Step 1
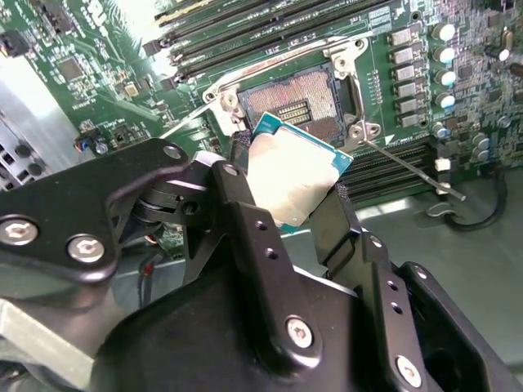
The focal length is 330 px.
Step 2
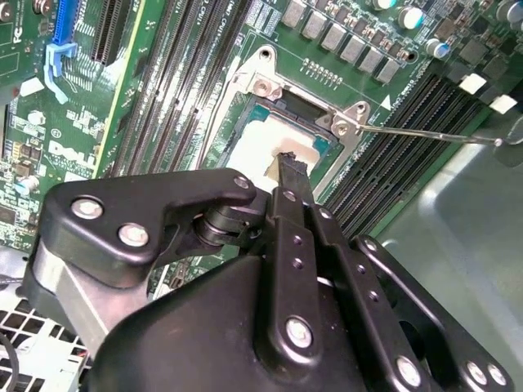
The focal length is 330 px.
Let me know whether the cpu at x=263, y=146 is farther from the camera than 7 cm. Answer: yes
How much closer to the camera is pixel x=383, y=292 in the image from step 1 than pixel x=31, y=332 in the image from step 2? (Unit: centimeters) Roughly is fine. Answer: 15
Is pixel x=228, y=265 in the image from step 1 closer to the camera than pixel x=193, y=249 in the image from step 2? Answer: yes
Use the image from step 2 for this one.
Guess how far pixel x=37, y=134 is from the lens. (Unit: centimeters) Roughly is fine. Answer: 17
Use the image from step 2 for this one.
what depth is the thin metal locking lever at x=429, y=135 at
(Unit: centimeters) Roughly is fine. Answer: 12
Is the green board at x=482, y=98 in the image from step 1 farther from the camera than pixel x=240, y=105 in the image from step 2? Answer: yes
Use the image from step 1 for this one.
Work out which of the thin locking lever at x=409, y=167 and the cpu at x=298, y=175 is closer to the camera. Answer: cpu
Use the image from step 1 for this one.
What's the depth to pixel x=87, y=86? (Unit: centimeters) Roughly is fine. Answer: 20
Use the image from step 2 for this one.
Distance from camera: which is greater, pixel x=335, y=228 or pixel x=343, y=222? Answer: pixel x=343, y=222
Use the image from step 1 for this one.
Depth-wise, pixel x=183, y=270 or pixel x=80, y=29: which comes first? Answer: pixel x=80, y=29
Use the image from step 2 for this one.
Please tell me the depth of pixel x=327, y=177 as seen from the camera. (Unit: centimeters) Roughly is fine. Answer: 19
